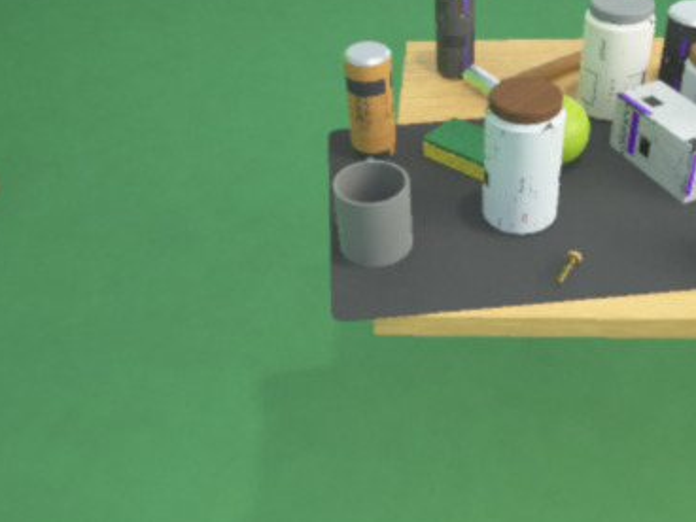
**depth from camera for the sponge at (458, 146)**
about 0.935 metres

**Looking at this photo, what's the depth of the box at (674, 140)?**
about 0.842 metres

**Find the distance between the jar at (613, 48) and the camera.**
about 0.927 metres

**From where this photo was taken, how far away is the spot at pixel (318, 226)?**
about 1.866 metres

**Tell me how far it is between the jar at (613, 48) and the mug at (373, 224).**
about 0.383 metres

